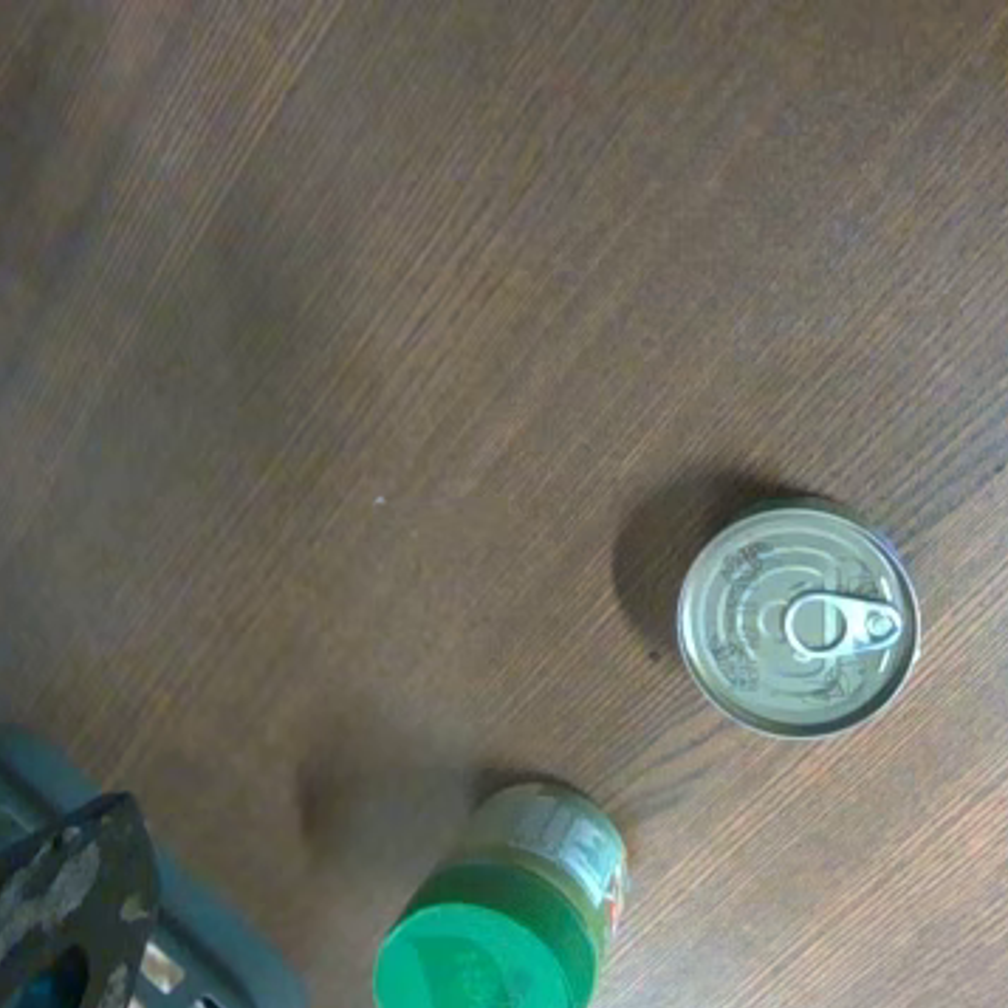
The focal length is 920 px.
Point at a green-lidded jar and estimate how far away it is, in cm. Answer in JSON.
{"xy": [495, 944], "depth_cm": 27.4}
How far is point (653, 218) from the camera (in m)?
0.31
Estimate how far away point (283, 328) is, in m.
0.34
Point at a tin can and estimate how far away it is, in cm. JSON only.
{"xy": [797, 611], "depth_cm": 29.1}
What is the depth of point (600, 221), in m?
0.31
